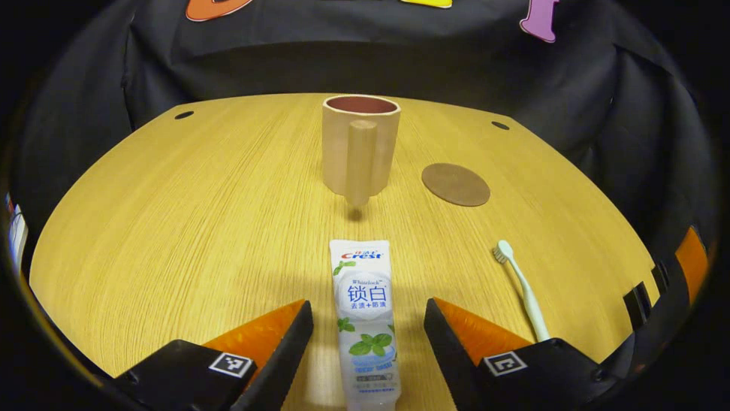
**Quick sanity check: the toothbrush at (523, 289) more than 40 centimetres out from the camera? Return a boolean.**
false

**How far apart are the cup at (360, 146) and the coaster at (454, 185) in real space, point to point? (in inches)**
Roughly 6 inches.

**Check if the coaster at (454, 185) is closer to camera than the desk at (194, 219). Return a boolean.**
false

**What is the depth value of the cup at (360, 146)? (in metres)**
I'd say 0.17 metres.

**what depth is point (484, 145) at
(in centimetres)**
Roughly 38 centimetres from the viewpoint.

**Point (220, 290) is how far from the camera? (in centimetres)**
15 centimetres.

